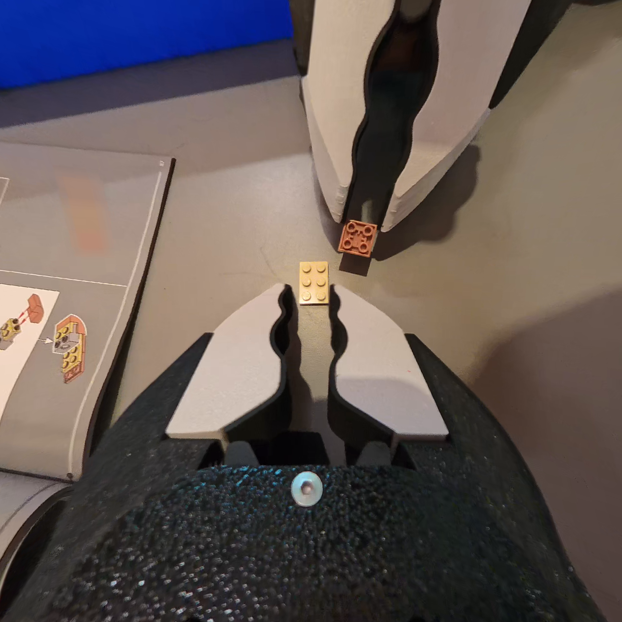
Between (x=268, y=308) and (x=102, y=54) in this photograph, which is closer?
(x=268, y=308)

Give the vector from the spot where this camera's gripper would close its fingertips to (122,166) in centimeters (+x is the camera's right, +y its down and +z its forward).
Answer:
(-11.8, -8.0, 2.2)

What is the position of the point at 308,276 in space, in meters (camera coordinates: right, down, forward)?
(-0.001, -0.019, 0.146)

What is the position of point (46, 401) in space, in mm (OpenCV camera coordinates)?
(-133, 45, 131)

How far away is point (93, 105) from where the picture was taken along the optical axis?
0.176 metres

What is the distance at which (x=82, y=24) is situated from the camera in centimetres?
15.3

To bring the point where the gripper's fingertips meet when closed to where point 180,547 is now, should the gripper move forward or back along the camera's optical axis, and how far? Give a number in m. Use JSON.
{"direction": "back", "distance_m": 0.101}

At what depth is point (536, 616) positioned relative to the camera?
3.6 cm

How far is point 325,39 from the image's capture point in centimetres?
9.1

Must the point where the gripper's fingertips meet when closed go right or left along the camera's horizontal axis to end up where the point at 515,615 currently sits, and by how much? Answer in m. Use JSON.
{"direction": "right", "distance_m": 0.029}

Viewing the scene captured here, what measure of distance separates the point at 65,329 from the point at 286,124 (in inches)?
6.98

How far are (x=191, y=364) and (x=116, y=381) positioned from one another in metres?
0.095

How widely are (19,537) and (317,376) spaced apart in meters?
0.132

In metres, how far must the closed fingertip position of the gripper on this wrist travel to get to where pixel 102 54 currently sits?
0.207

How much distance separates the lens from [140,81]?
17.8 cm

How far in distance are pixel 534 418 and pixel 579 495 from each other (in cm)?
3.8

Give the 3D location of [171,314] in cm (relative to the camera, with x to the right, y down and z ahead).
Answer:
(-7.9, 0.2, 14.7)

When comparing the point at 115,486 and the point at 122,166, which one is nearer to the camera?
the point at 115,486

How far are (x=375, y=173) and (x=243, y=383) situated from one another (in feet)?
0.478

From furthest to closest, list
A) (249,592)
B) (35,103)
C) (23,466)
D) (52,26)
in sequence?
(35,103)
(52,26)
(23,466)
(249,592)

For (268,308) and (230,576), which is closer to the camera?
(230,576)

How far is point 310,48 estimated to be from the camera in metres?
0.093

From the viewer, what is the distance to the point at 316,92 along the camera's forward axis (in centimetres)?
9.8

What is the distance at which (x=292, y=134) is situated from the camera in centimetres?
16.6

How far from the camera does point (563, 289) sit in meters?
0.141

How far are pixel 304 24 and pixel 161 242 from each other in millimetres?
124

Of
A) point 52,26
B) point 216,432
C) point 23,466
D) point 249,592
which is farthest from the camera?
point 52,26
